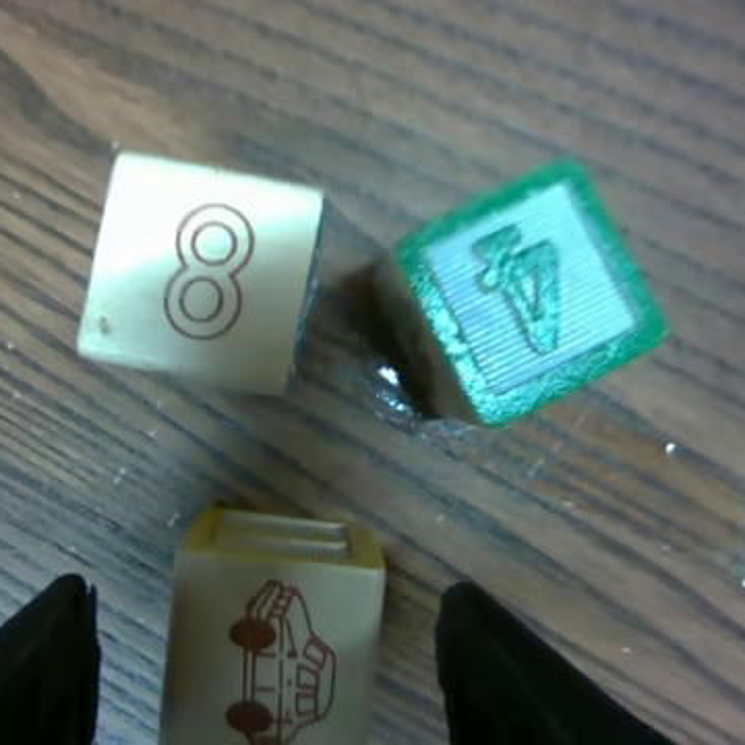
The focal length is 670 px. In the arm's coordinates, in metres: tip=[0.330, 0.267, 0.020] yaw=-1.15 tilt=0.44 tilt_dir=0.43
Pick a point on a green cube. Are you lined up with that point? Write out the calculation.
Green cube: at (526, 294)
Where the gripper would land: (282, 616)
Gap right in the picture: about 0.033 m
Gap up in the picture: about 0.045 m
Picture right, in the arm's axes = (cos(yaw), sin(yaw)) = (cos(-1.15), sin(-1.15)) = (0.408, -0.913)
Picture up, in the arm's axes = (-sin(yaw), cos(yaw)) = (0.913, 0.408)
Move = gap right * picture right + gap up * picture up = 0.033 * (0.408, -0.913) + 0.045 * (0.913, 0.408) = (0.055, -0.012) m
Target = tip + move = (0.330, 0.267) + (0.055, -0.012) = (0.385, 0.255) m
Length of the move = sqrt(0.055^2 + (-0.012)^2) = 0.056 m
Lined up (within 0.02 m)? 0.056 >= 0.02, so no
